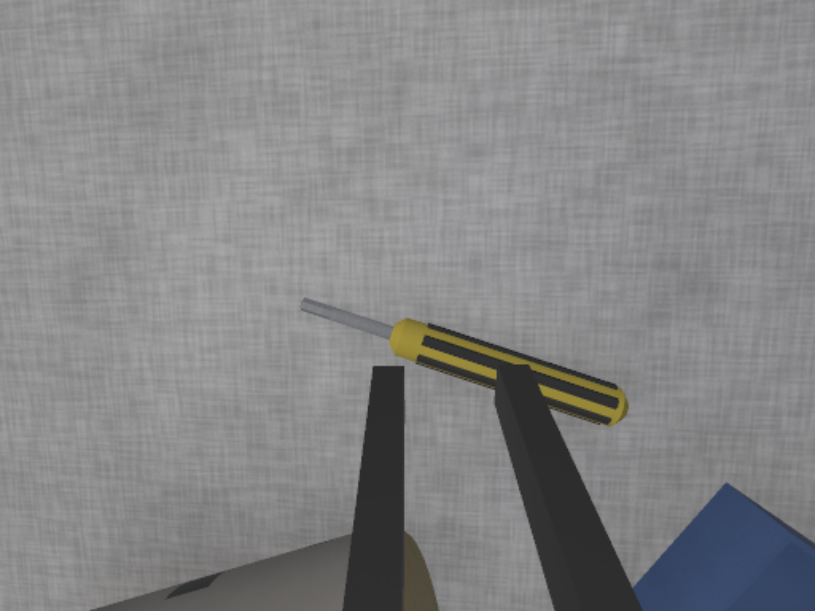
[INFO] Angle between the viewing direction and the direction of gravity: 8°
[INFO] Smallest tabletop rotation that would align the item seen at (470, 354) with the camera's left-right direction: 18°
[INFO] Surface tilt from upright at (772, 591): 90°
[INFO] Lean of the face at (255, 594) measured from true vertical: 15°
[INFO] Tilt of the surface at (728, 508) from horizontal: 90°
